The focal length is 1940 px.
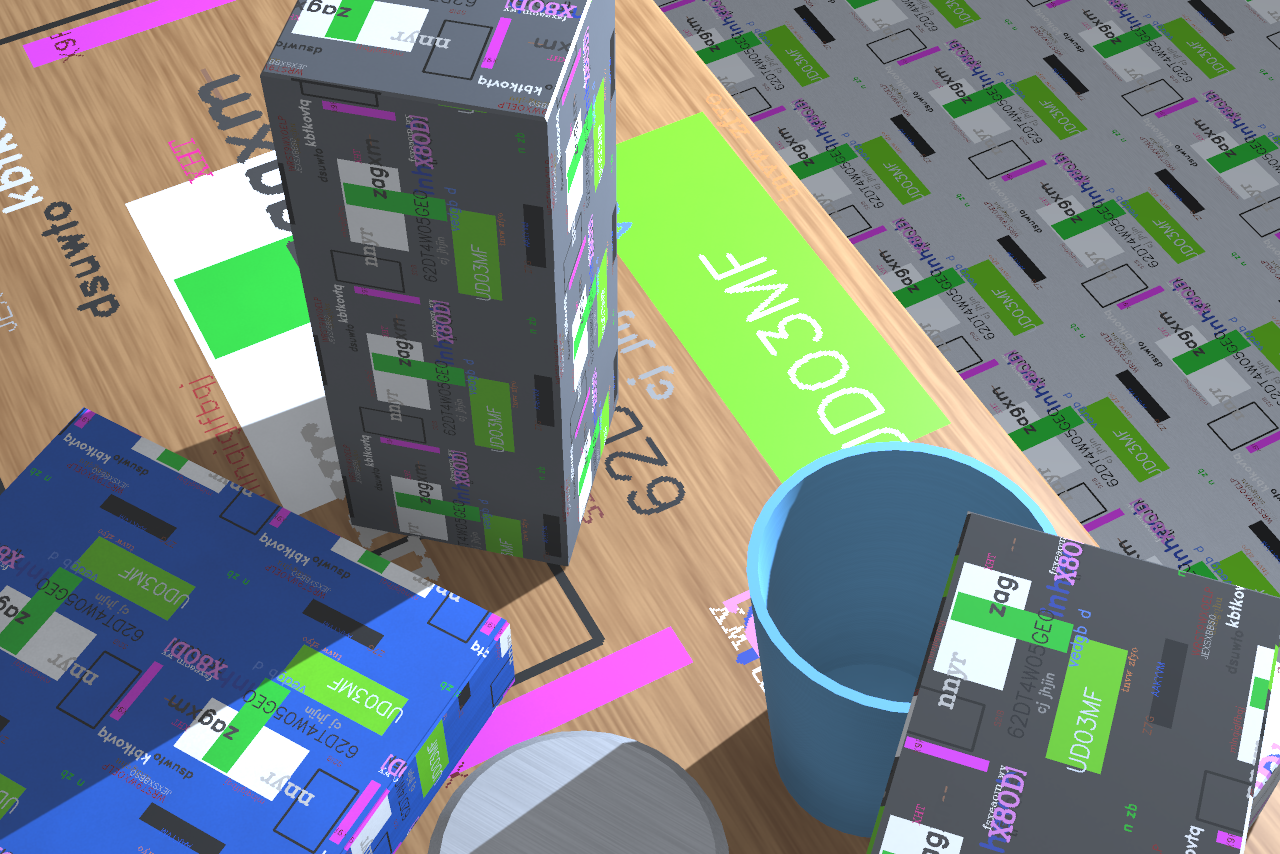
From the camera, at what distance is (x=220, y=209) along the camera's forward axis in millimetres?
734

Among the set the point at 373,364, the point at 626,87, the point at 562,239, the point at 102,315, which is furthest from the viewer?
the point at 626,87

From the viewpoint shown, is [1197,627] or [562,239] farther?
[562,239]

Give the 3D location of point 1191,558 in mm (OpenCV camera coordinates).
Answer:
(478, 114, 1680)

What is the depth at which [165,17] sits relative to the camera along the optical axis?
0.799 metres

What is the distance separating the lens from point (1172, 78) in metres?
2.045

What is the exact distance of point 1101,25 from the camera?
2.094 meters

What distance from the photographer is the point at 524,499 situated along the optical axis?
2.005ft

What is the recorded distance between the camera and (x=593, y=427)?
0.636 meters

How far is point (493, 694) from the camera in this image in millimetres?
598

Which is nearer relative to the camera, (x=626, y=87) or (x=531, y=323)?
(x=531, y=323)

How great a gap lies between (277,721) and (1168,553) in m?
1.255

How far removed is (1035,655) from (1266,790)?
203 mm

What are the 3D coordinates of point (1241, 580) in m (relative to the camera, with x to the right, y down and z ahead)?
(0.517, 0.132, 1.667)

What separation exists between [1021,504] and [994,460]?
0.133 meters

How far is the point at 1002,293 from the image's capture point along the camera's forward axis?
1.863 metres

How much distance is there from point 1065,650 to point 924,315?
1495mm
